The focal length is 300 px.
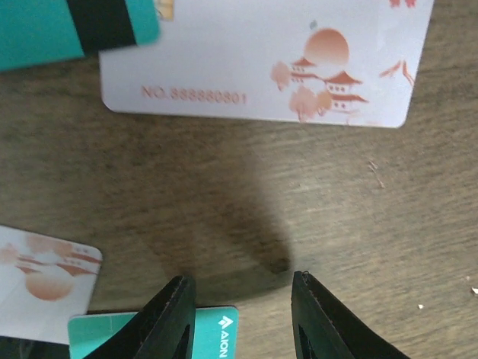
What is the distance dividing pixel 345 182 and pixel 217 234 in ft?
0.142

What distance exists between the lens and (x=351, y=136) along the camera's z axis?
0.291 ft

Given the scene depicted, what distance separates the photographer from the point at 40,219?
81mm

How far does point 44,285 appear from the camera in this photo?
0.087 metres

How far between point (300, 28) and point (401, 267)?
3.54 inches

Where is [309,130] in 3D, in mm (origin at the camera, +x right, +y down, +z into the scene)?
(21, -14, 86)

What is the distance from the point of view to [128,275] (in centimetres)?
9.1

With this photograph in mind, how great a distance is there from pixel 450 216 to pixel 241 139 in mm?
82

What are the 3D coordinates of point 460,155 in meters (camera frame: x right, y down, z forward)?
(0.074, -0.008, 0.097)

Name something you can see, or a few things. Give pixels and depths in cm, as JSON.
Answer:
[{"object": "thin white plastic card", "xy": [254, 66], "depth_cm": 7.8}]

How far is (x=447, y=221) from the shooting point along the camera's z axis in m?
0.105

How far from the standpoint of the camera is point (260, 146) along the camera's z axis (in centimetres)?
8.5

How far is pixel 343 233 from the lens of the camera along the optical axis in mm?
99

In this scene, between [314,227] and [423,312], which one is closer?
[314,227]

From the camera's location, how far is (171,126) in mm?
80

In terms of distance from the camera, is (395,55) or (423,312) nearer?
(395,55)

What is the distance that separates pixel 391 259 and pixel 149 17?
108mm

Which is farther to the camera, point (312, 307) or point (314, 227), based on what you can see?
point (314, 227)
